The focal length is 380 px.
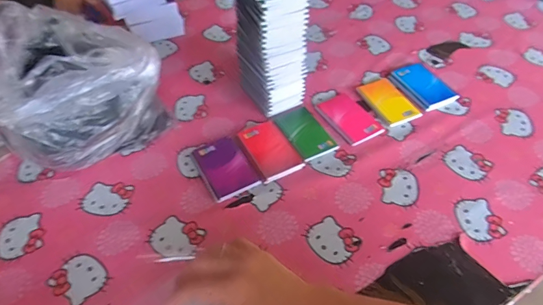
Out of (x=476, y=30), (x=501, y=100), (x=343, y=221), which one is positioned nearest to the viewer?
(x=343, y=221)

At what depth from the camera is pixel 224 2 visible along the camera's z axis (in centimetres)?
113.2

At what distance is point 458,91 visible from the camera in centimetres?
90.2

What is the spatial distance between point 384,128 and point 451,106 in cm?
17.6

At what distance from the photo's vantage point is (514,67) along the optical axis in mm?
940

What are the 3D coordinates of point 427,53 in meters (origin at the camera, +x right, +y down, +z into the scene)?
(0.393, -0.250, 0.971)

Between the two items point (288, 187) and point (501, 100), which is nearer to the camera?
point (288, 187)

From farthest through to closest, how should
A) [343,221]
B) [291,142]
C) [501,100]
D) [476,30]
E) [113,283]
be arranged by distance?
[476,30] > [501,100] > [291,142] > [343,221] > [113,283]

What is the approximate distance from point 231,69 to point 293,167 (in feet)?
1.086

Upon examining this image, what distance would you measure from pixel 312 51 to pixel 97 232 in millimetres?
664

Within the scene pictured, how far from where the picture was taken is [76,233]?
2.140ft

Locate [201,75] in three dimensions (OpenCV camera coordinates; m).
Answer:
(-0.169, -0.184, 0.919)

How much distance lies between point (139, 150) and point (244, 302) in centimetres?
52.5

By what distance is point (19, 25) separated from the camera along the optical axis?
657 mm

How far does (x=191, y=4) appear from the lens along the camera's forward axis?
1154 mm

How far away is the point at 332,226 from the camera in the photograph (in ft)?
2.155

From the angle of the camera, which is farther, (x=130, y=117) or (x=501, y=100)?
(x=501, y=100)

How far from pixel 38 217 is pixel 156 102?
0.297m

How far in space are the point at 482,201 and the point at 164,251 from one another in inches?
22.16

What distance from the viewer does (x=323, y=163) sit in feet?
2.434

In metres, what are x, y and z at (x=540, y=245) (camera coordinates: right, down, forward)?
(0.447, 0.155, 0.638)

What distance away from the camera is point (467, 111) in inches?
33.22

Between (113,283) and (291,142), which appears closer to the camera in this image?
(113,283)
